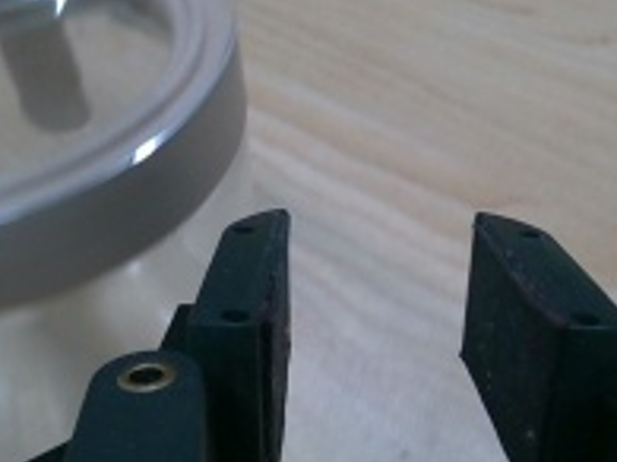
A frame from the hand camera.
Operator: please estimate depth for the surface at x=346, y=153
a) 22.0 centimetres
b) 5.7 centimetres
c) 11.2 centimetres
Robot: a
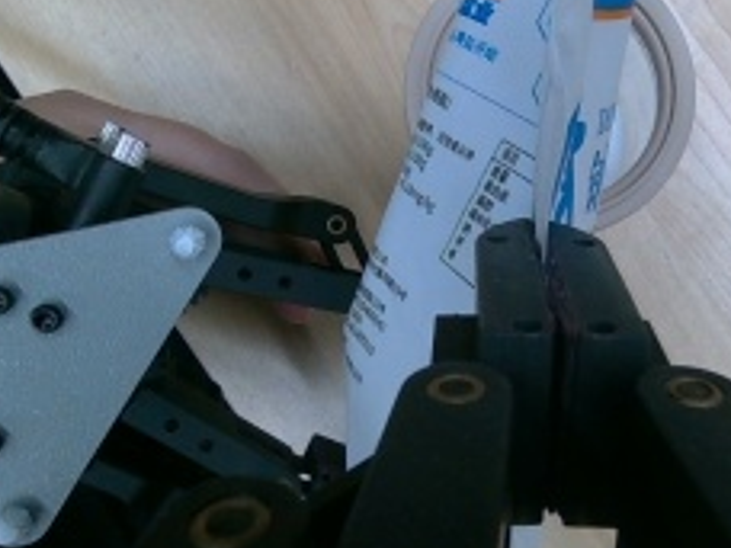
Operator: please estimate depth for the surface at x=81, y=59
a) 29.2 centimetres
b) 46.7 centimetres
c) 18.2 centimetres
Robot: a
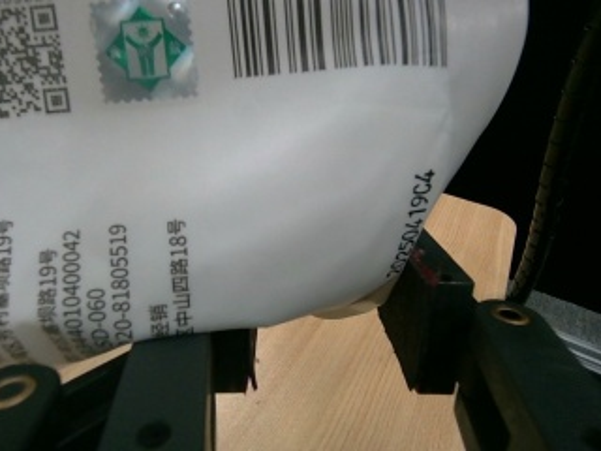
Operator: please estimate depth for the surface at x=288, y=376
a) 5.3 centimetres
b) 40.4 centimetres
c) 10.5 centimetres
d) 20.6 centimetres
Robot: d
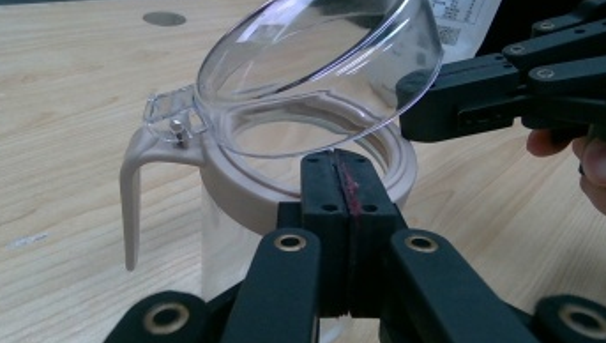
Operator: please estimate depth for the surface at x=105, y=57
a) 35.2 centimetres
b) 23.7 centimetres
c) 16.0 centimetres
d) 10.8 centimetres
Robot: a
